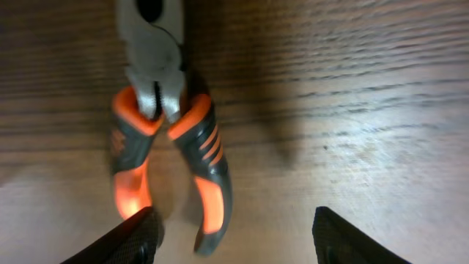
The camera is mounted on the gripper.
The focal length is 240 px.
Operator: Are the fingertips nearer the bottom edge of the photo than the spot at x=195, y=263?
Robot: No.
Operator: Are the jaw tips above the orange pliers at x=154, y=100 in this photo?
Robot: No.
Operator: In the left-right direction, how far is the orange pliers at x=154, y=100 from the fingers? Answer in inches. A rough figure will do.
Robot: Relative to the jaws, the side-to-side position of the orange pliers at x=154, y=100 is 1 inch left.
